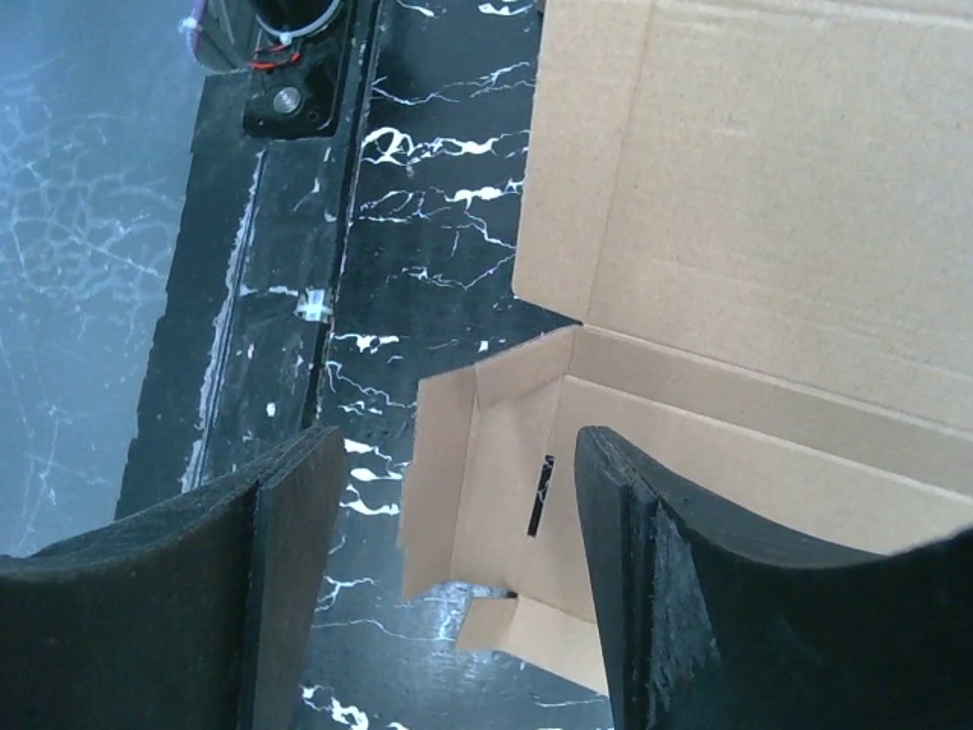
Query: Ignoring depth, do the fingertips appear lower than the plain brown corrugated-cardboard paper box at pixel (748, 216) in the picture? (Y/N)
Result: Y
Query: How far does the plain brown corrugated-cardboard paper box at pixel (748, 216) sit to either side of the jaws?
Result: 8.2 centimeters to the right
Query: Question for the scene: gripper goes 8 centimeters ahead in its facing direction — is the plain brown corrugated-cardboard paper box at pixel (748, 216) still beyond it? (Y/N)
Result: N
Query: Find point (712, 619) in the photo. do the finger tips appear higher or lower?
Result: higher
